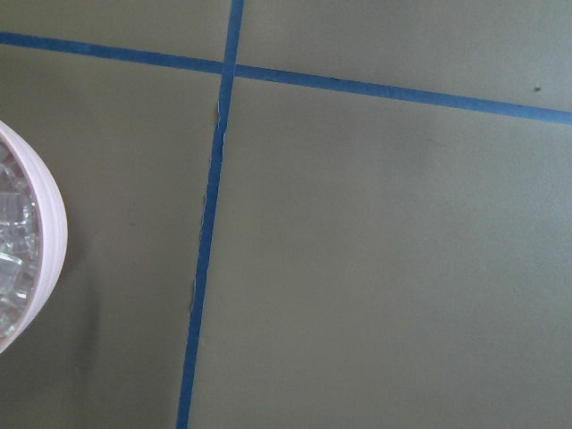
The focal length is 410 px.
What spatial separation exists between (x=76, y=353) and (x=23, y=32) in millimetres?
270

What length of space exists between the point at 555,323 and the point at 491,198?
0.404ft

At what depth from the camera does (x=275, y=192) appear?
34.7cm

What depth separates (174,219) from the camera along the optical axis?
34.6 cm

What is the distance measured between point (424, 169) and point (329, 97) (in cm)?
10.0

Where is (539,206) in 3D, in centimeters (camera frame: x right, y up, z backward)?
(21.6, 0.6, -35.3)

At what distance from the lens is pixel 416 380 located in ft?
1.169

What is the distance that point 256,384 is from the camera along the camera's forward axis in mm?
353

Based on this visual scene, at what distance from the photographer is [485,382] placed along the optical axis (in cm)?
35.8

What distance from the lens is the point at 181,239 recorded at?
34.7 cm

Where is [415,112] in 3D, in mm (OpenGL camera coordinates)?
(107, 85, -347)

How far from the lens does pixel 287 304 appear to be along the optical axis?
1.152ft

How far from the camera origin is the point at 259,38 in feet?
1.121

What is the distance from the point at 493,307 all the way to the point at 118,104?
1.183 feet

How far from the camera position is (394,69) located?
0.345 m

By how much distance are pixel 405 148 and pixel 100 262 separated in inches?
10.74

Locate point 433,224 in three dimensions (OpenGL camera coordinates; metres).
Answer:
(0.124, -0.010, -0.351)

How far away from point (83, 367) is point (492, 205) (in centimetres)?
37.3
